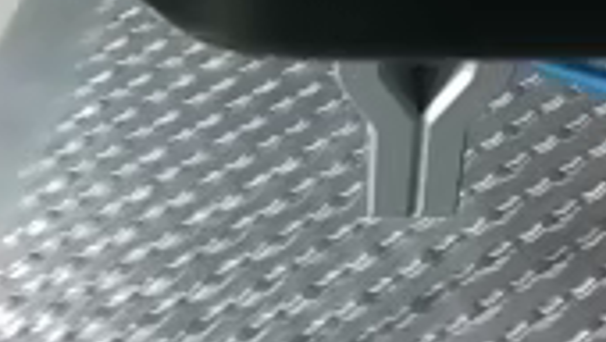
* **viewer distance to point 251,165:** 43 cm
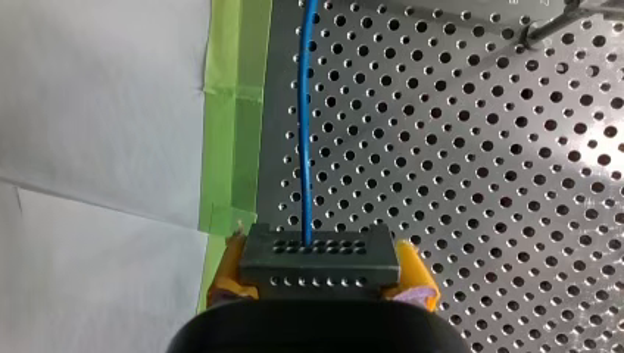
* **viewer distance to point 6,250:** 44 cm
